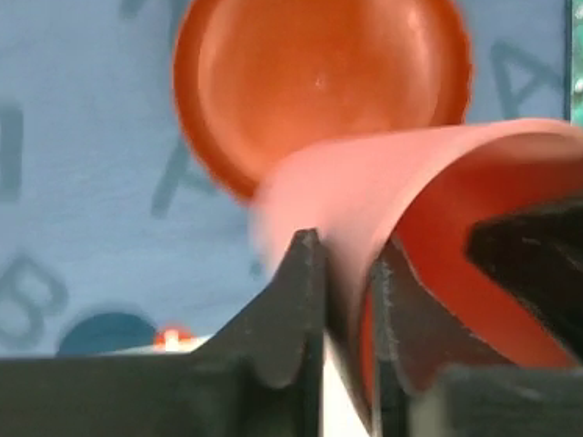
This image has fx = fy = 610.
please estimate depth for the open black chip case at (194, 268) I don't see any open black chip case in this image.
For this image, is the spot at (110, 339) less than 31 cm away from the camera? No.
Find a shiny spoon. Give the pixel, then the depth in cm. I don't see the shiny spoon anywhere in the frame.
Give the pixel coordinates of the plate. (318, 55)
